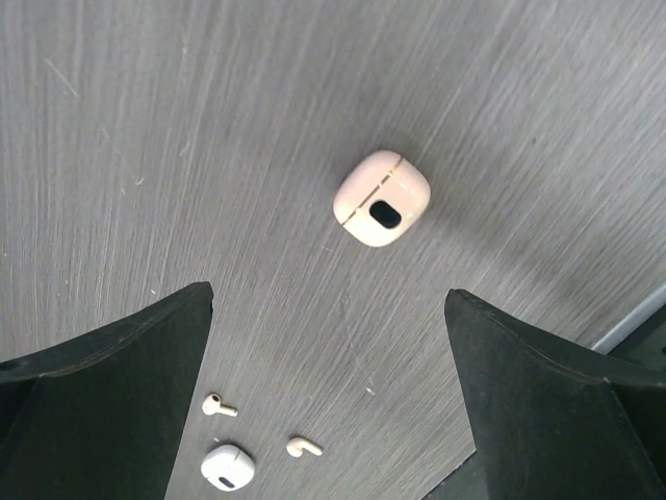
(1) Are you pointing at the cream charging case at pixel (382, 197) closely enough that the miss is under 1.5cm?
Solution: No
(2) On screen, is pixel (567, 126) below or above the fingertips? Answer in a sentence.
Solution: Pixel (567, 126) appears above the fingertips in the shot.
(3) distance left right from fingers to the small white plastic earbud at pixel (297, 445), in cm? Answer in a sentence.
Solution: The left/right gap between the gripper fingers and the small white plastic earbud at pixel (297, 445) measures 3.1cm left.
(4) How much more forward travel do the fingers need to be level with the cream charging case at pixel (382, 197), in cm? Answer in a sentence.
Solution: The cream charging case at pixel (382, 197) lies ahead of the gripper tips, along the gripper axis, by 8.1cm.
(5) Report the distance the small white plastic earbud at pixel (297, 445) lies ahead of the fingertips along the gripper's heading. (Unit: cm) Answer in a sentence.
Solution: Measured along the approach axis, the fingertips are short of the small white plastic earbud at pixel (297, 445) by 1.5cm.
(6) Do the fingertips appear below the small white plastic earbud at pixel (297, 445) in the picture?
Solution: No.
